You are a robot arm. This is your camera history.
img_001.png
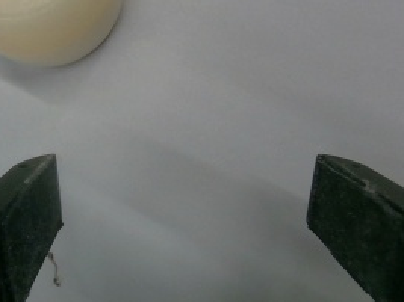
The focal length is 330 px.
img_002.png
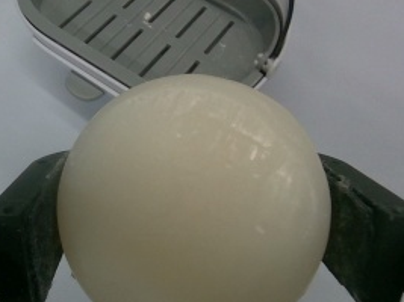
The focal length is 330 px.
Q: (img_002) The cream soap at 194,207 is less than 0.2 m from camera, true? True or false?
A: true
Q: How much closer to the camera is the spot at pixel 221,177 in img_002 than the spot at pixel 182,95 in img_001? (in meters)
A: 0.056 m
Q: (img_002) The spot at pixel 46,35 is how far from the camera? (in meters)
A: about 0.163 m
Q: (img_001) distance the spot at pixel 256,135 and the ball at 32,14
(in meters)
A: about 0.088 m
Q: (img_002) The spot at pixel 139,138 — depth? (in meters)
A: about 0.074 m
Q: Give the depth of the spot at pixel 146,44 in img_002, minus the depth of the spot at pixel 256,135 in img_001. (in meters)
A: 0.054 m
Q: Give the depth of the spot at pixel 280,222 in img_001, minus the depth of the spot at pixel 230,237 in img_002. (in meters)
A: 0.045 m
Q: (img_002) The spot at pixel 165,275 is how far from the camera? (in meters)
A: about 0.073 m
